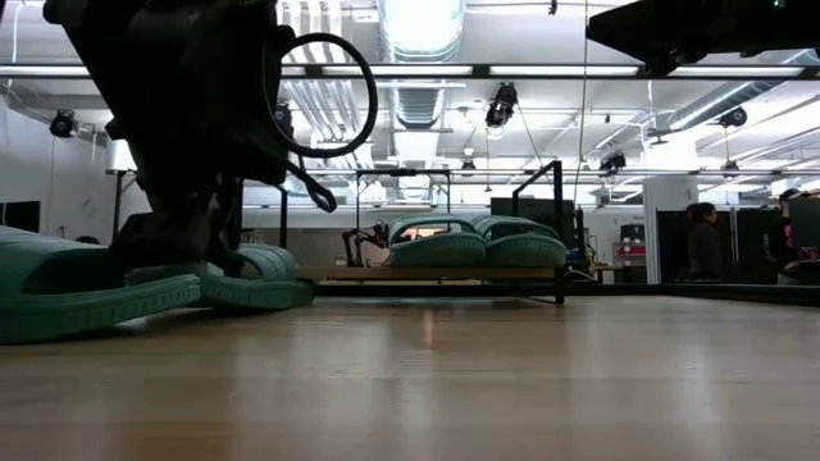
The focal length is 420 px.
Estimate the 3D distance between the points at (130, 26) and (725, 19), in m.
0.382
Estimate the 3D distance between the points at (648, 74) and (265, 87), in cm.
40.2
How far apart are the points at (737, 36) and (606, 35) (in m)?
0.100
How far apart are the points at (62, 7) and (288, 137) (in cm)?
14.8
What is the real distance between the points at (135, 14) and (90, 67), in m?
0.043
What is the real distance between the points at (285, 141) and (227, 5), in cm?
11.0
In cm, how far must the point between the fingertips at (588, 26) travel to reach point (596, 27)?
1.6
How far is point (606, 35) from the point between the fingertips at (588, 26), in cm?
2.1
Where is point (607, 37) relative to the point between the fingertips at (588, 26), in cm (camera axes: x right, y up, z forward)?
2.0, -0.8, 0.5
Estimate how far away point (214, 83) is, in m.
0.214
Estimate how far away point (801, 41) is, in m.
0.344
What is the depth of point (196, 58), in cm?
21.0
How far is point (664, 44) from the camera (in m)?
0.355
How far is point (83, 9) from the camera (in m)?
0.239
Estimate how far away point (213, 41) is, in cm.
20.8
